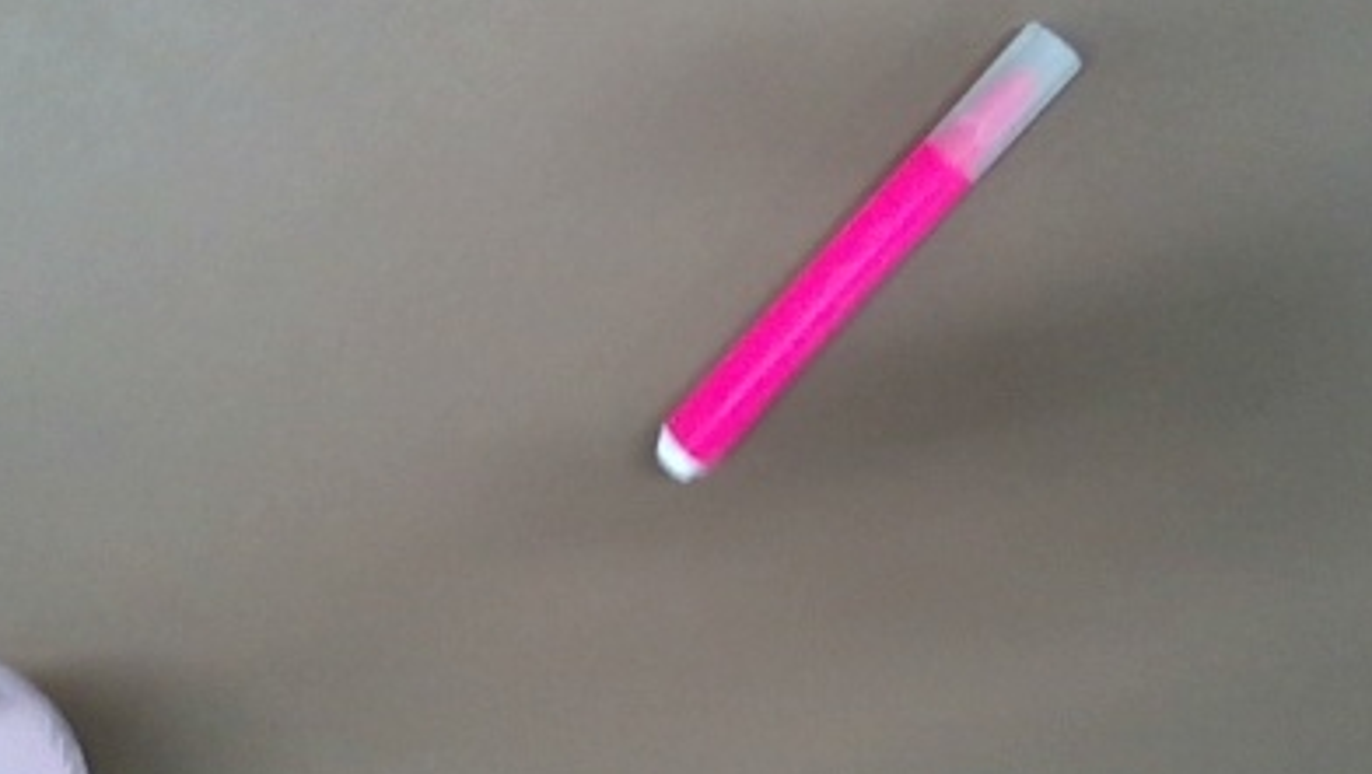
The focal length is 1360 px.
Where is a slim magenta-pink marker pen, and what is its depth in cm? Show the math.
Location: (894, 218)
Opposite edges: (665, 470), (1060, 39)
Span in pixels = √((1060 − 665)² + (470 − 39)²) = 585 px
Actual span ≈ 13.7 cm
Depth = focal length × actual span / span in pixels = 1360 × 13.7 / 585 = 31.8 cm
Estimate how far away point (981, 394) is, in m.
0.337
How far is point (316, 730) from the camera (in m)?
0.363
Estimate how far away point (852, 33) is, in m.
0.311
